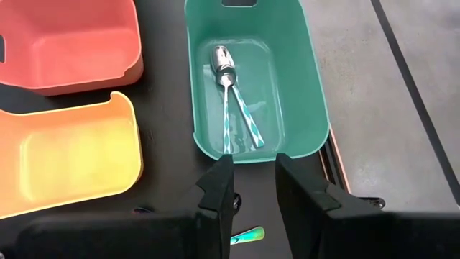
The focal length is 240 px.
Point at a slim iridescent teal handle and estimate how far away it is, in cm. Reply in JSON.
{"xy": [257, 139], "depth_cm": 41.9}
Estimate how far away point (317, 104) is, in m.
0.34
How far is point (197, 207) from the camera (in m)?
0.06
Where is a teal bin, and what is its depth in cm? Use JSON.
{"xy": [261, 31], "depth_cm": 45.8}
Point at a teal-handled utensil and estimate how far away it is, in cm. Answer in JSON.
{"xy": [254, 234], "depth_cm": 38.2}
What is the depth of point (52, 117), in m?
0.35
